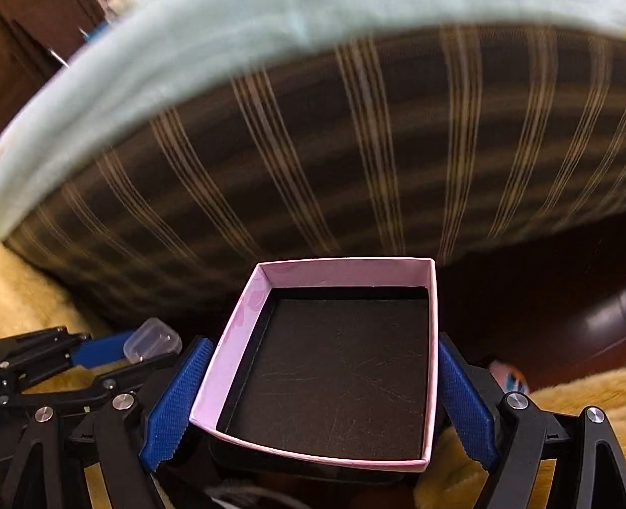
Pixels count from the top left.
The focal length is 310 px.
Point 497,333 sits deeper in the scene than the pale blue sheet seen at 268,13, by 26.9 cm.
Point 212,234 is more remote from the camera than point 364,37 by 7.6 cm.
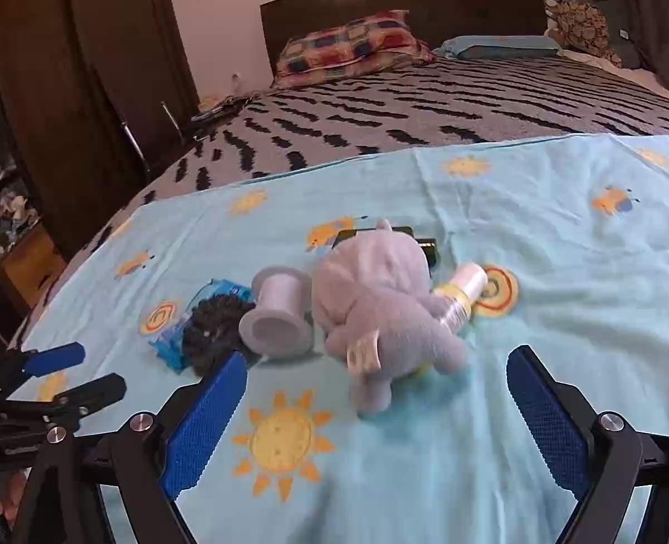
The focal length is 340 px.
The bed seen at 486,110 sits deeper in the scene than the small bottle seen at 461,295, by 34.2 cm.
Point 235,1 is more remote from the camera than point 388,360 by 126.6 cm.
